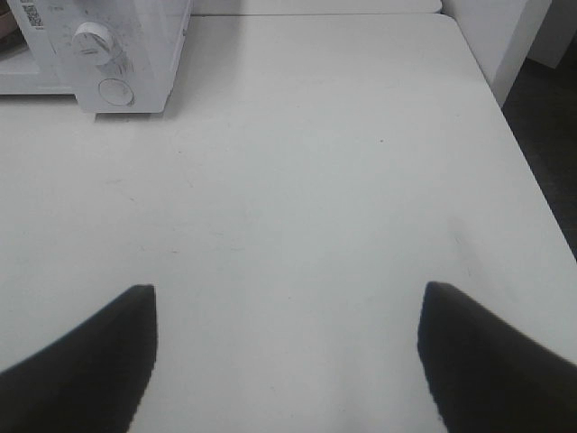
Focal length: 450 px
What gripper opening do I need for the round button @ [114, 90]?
3.6 centimeters.
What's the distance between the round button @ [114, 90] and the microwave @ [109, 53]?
5.9 centimeters.
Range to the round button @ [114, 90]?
49.0 centimeters.
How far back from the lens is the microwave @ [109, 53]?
43.7 centimeters.
